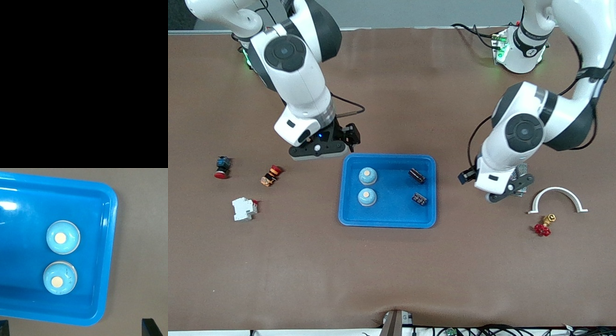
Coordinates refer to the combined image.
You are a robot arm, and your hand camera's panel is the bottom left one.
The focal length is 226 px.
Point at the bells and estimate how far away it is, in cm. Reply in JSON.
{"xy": [62, 237], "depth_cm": 39.1}
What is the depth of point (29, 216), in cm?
43.4
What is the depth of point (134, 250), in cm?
43.5
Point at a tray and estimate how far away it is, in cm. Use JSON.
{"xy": [19, 177], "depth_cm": 39.7}
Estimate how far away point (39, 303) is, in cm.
44.2
